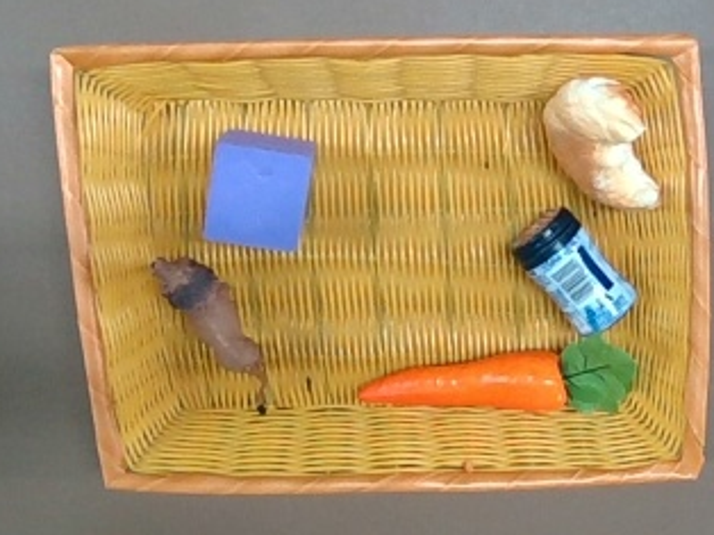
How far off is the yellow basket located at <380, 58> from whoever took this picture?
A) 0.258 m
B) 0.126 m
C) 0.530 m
C) 0.530 m
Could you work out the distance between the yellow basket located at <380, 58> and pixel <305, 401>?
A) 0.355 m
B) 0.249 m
B) 0.249 m
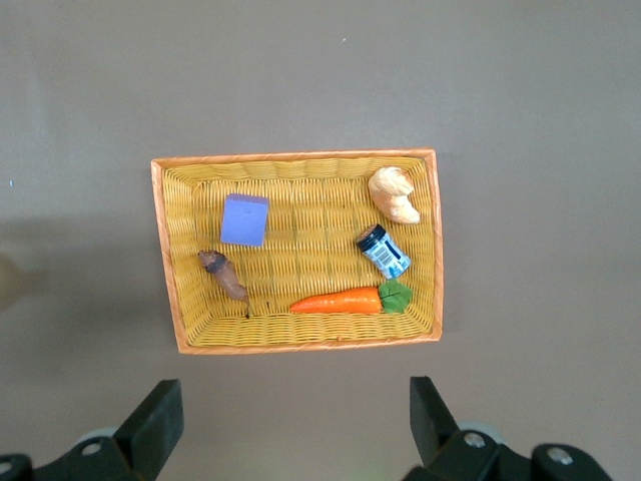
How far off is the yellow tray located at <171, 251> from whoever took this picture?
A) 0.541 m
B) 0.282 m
A) 0.541 m
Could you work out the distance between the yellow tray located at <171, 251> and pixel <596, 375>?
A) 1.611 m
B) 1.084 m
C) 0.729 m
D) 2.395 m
C) 0.729 m
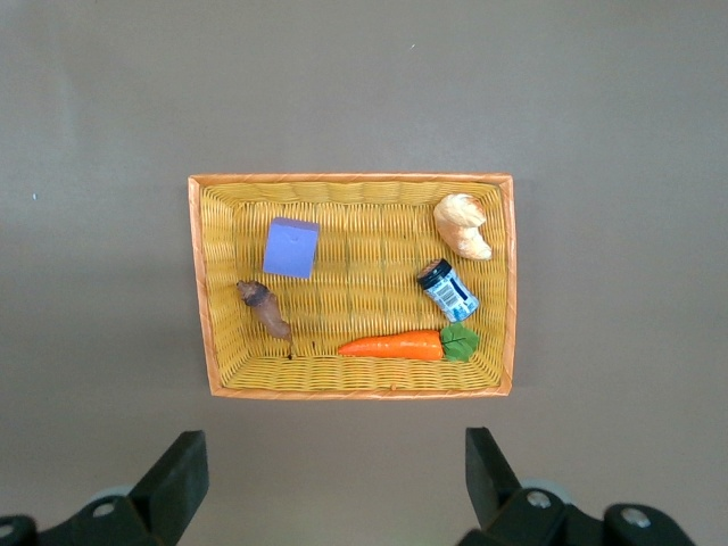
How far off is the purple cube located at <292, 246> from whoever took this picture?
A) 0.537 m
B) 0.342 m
A) 0.537 m
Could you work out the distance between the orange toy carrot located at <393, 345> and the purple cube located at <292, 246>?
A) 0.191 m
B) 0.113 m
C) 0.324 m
A) 0.191 m
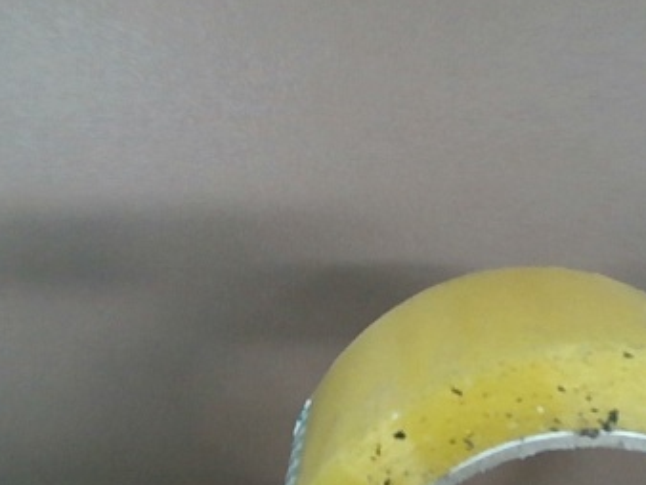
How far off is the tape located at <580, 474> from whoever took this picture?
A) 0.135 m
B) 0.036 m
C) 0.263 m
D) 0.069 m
C) 0.263 m
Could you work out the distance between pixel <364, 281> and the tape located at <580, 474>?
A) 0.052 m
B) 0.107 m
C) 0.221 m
B) 0.107 m
